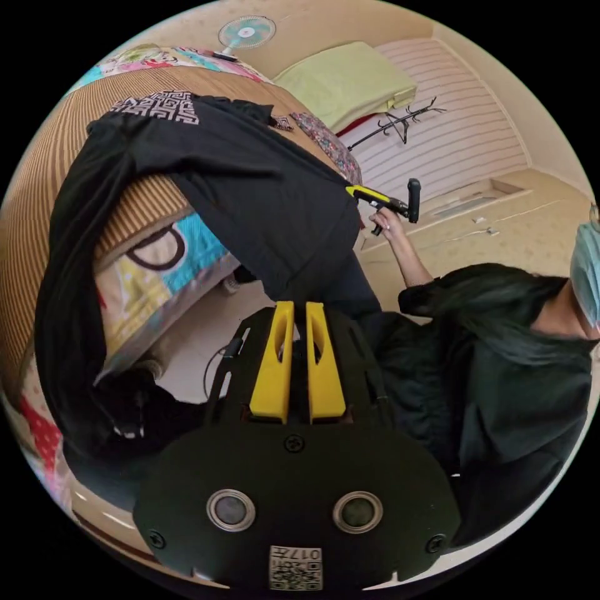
range to point <190, 298> - 23.7 cm.
point <175, 255> camera distance - 18.8 cm.
viewer distance to point <327, 399> - 6.5 cm.
farther from lens, point <270, 389> or point <154, 265> - Point <154, 265>.
